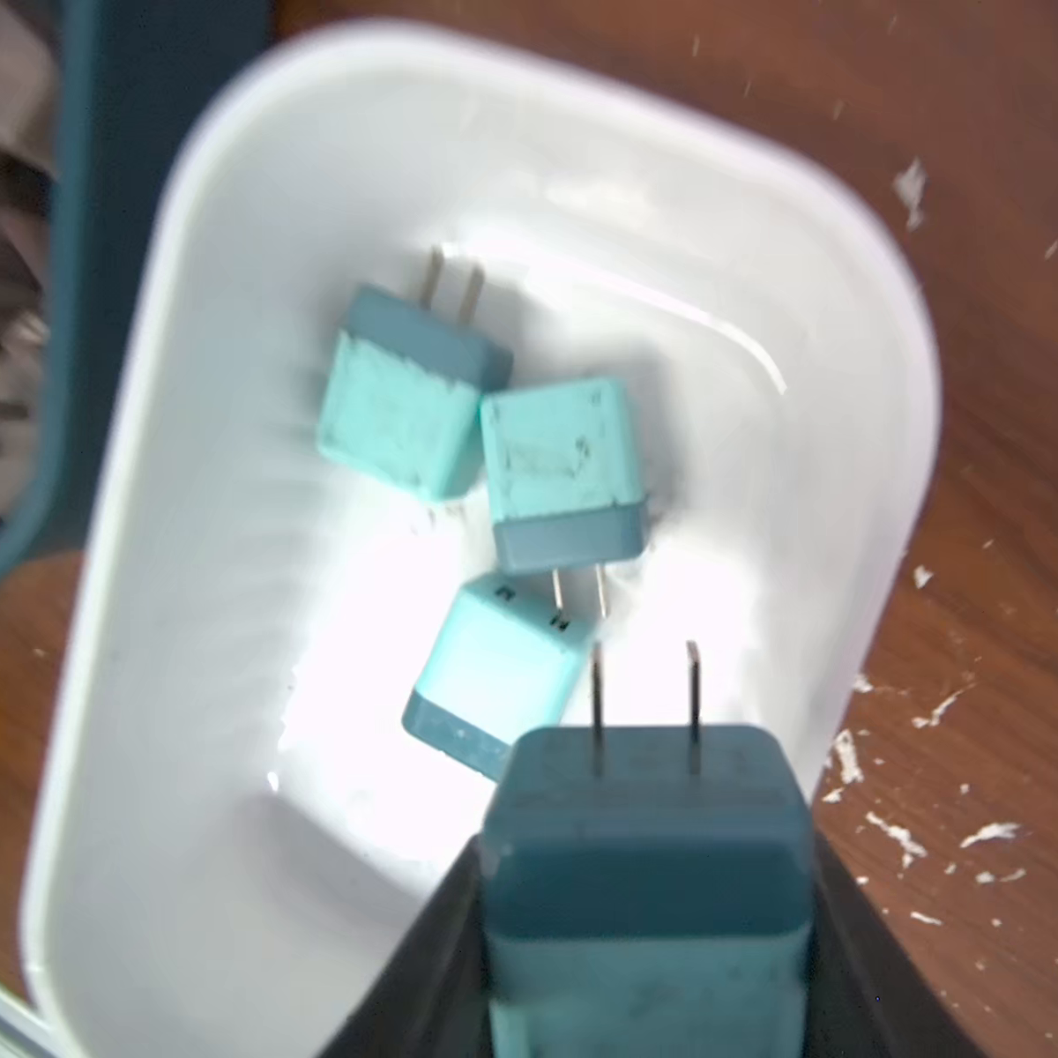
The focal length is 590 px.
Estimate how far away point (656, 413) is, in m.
0.19
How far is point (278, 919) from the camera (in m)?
0.20
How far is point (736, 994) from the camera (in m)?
0.07
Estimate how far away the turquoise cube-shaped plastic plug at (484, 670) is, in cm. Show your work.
Real size ≈ 4.0 cm
Edge pixels: (435, 646), (562, 710)
Apparent size = √((562 − 435)² + (710 − 646)²) = 142 px
Distance from the camera = focal length × real size / apparent size = 590 × 4.0 / 142 = 16.6 cm
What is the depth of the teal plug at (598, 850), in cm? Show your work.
Real size ≈ 4.1 cm
Edge pixels: (479, 850), (813, 850)
Apparent size = 813 − 479 = 334 px
Distance from the camera = focal length × real size / apparent size = 590 × 4.1 / 334 = 7.2 cm
